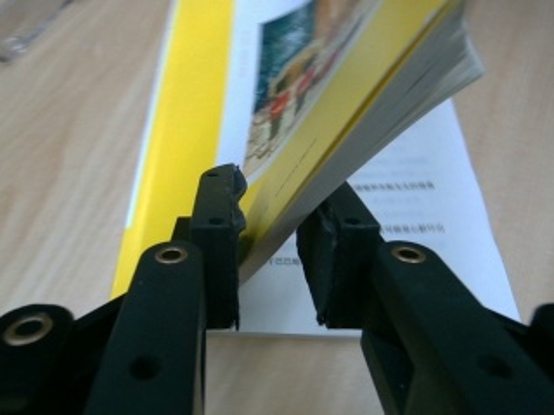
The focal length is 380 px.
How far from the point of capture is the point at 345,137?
0.077 metres

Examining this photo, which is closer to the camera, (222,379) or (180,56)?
(222,379)

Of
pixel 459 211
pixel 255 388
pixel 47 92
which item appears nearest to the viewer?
pixel 255 388

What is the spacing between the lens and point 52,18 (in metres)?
0.243

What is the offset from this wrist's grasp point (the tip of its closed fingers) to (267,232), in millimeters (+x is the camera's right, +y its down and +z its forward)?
(-3, 4, -17)

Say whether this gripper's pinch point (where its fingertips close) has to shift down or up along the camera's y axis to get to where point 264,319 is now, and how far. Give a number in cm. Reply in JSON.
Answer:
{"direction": "down", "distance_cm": 4.2}

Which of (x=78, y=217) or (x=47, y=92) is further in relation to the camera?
(x=47, y=92)

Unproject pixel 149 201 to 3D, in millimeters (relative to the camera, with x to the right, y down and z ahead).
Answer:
(-60, -3, 171)

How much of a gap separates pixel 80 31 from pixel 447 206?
242mm

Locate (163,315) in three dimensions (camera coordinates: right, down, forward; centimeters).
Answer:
(-1.8, 1.7, 5.9)

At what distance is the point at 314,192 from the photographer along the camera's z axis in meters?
0.087

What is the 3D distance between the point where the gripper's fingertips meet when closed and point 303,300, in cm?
5.4

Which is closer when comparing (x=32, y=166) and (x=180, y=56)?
(x=32, y=166)

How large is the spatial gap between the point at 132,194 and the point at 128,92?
0.069 m

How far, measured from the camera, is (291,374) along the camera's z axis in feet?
0.459

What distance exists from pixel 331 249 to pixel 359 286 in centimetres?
1.1

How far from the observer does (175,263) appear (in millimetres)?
72

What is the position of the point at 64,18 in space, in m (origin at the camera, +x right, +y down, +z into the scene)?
(-0.145, -0.130, 0.243)

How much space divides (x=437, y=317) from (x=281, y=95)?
0.154 m

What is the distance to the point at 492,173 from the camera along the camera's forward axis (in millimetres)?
177

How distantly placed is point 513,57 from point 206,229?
21.2cm

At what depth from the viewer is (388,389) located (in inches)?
2.75

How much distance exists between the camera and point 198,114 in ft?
0.640

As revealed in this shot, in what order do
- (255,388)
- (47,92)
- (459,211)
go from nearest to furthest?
(255,388), (459,211), (47,92)

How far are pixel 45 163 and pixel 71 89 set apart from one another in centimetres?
5.3

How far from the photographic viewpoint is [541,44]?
0.710ft

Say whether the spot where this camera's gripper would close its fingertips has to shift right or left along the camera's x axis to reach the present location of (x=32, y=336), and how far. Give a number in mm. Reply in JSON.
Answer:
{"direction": "left", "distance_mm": 38}
